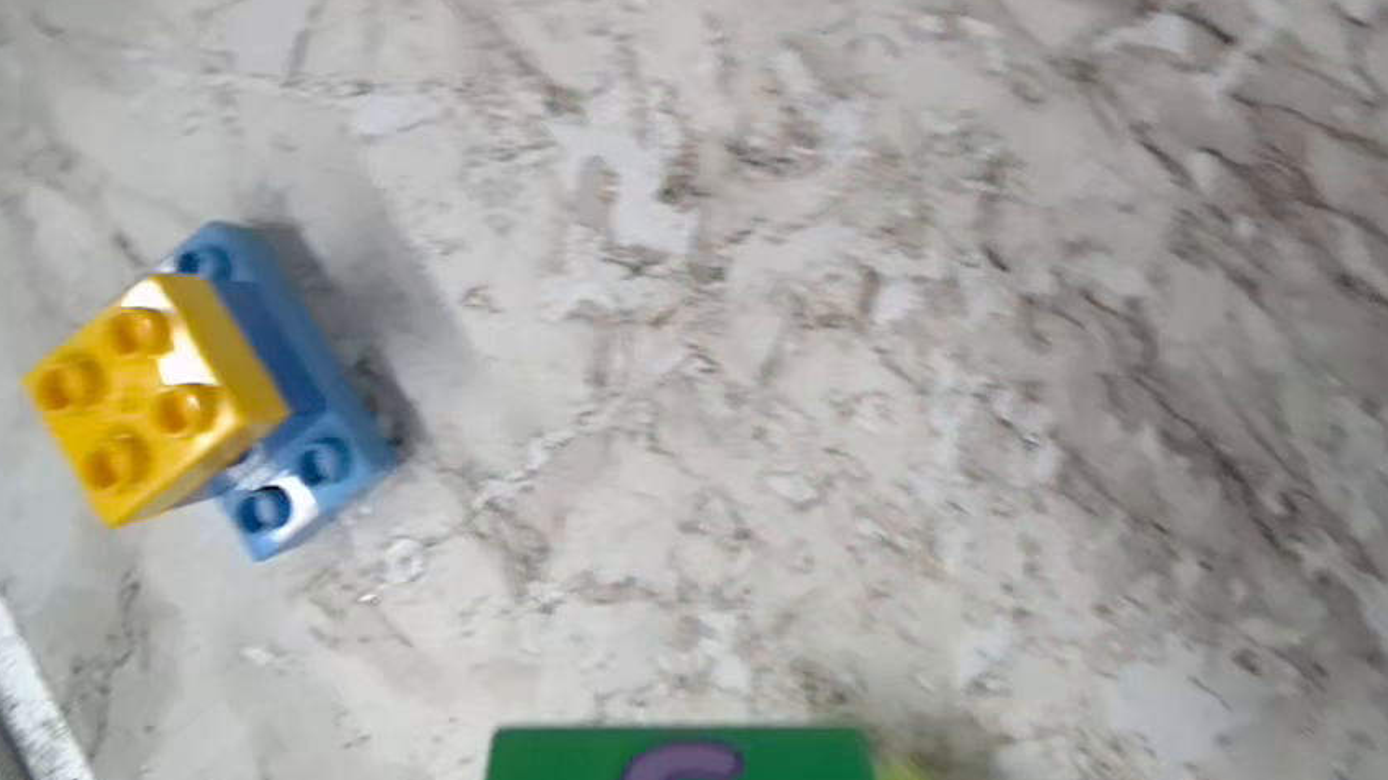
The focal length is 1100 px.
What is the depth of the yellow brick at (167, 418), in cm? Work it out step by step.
Actual size ≈ 3.4 cm
Opposite edges: (102, 314), (205, 479)
Size in pixels = √((205 - 102)² + (479 - 314)²) = 195 px
Depth = focal length · actual size / size in pixels = 1100 · 3.4 / 195 = 19.2 cm
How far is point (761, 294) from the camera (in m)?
0.247
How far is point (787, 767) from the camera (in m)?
0.091
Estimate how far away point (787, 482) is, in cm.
24.4
